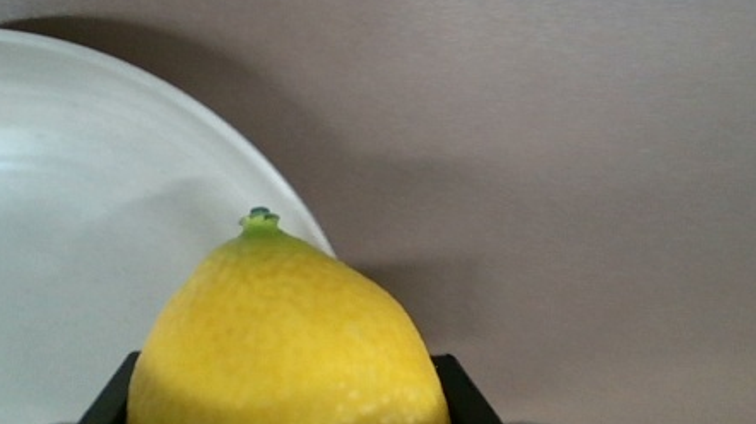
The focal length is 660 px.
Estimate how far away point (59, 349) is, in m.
0.190
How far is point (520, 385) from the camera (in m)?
0.200
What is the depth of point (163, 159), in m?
0.178
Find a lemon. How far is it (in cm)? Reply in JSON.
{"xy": [288, 418], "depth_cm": 11.4}
